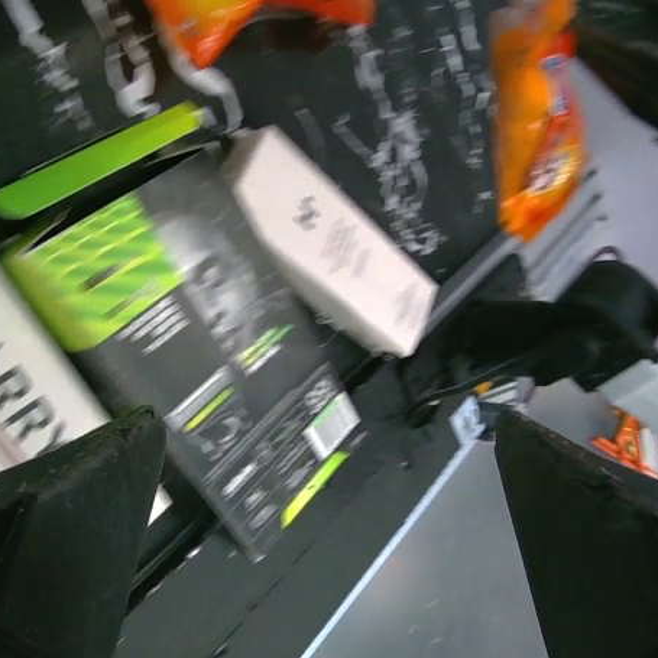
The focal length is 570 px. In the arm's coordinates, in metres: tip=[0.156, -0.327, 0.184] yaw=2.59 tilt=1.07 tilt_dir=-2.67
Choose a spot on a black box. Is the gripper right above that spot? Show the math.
Black box: pixel (210, 349)
Spot straight below the gripper: (136, 393)
Gap right in the image: about 0.034 m
Gap up in the image: about 0.019 m
Image right, in the arm's axes = (cos(yaw), sin(yaw)) = (cos(2.59), sin(2.59)) = (-0.852, 0.524)
Image up, in the arm's axes = (-sin(yaw), cos(yaw)) = (-0.524, -0.852)
Move = gap right * image right + gap up * image up = 0.034 * (-0.852, 0.524) + 0.019 * (-0.524, -0.852) = (-0.039, 0.002) m
Target = tip + move = (0.156, -0.327) + (-0.039, 0.002) = (0.117, -0.325) m
Distance to move = sqrt((-0.039)^2 + 0.002^2) = 0.039 m
Lined up (within 0.02 m)? 0.039 >= 0.02, so no
